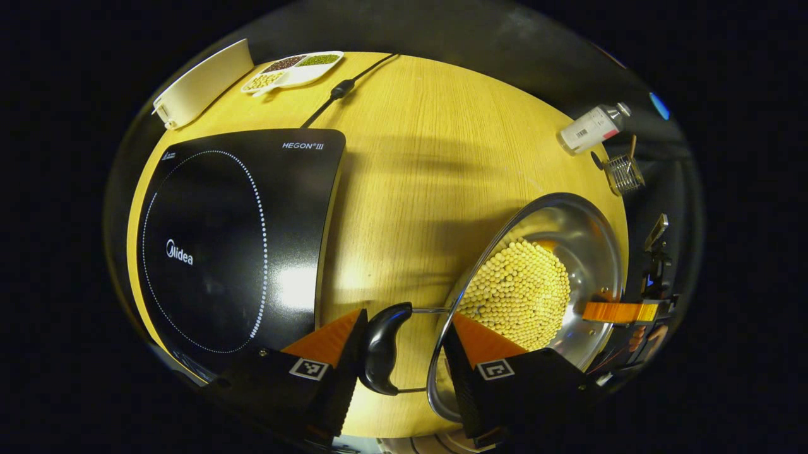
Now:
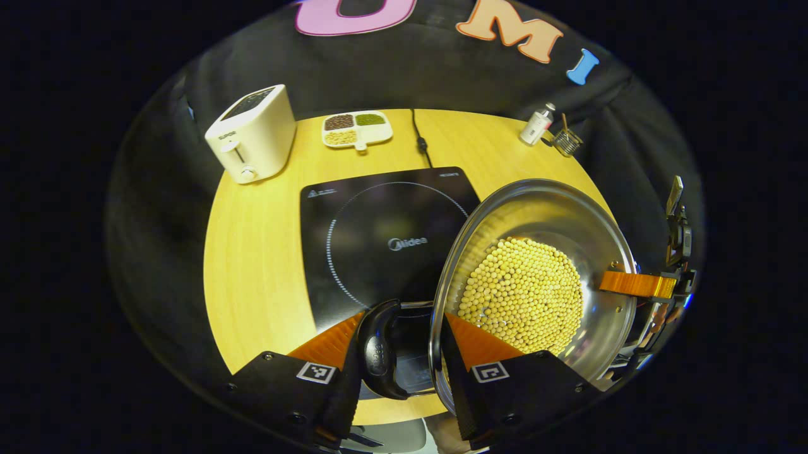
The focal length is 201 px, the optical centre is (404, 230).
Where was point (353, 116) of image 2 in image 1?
[307, 57]
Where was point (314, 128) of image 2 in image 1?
[263, 70]
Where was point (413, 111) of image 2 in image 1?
[396, 56]
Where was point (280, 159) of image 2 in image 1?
[196, 109]
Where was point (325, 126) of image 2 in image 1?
[266, 68]
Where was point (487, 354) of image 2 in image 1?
on the gripper
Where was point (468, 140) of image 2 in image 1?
[454, 103]
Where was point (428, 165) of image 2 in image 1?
[326, 125]
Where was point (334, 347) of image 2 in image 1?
on the gripper
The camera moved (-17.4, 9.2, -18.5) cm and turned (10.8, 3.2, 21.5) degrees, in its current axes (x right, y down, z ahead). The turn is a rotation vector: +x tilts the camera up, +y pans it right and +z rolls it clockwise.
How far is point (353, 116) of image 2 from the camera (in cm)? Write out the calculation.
Same point in image 1: (307, 57)
Lens distortion: too large to triangulate
Depth by eye ≈ 42.3 cm
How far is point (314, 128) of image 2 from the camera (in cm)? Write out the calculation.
Same point in image 1: (263, 70)
Lens distortion: too large to triangulate
Depth by eye ≈ 40.2 cm
